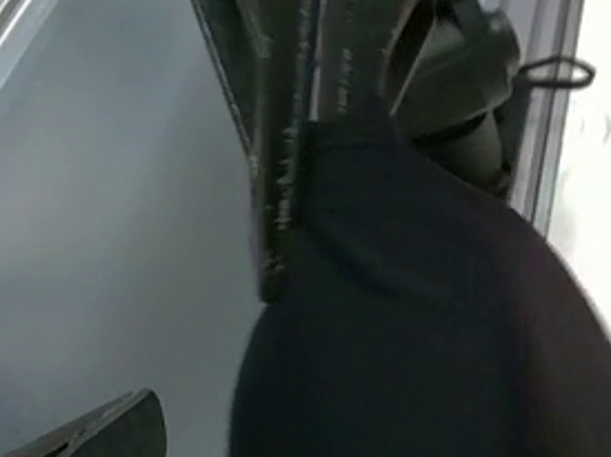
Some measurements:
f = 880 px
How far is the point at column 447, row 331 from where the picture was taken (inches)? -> 5.4 in.
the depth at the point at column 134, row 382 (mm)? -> 576 mm.
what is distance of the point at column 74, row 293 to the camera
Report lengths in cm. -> 64.8 cm.
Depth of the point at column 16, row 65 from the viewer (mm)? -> 880 mm.
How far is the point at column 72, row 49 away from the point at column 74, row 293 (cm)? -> 30.6 cm.
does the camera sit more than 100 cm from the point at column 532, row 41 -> No.
